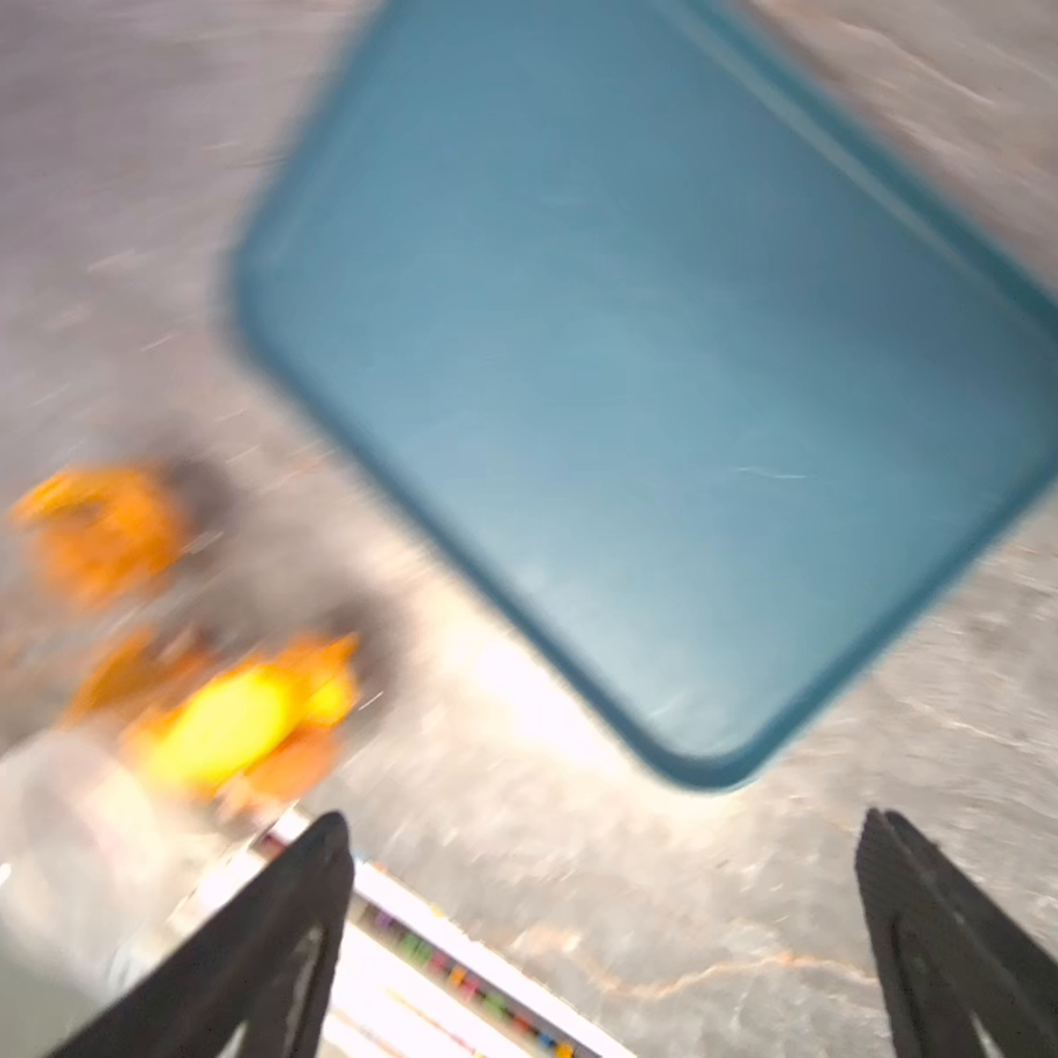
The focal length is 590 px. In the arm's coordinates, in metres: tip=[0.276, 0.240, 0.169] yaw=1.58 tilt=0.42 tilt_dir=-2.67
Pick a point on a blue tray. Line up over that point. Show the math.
Blue tray: pixel (689, 368)
Spot straight below the gripper: (680, 610)
Offset right in the image ≈ 0.002 m
Offset up in the image ≈ 0.093 m
Image right, in the arm's axes = (cos(yaw), sin(yaw)) = (cos(1.58), sin(1.58)) = (-0.009, 1.000)
Image up, in the arm's axes = (-sin(yaw), cos(yaw)) = (-1.000, -0.009)
Move = offset right × image right + offset up × image up = 0.002 × (-0.009, 1.000) + 0.093 × (-1.000, -0.009) = (-0.093, 0.001) m
New position = tip + move = (0.276, 0.240) + (-0.093, 0.001) = (0.183, 0.241) m
Distance to move = √((-0.093)² + 0.001²) = 0.093 m
Lined up to begin with (within 0.02 m)? 0.093 ≥ 0.02, so no
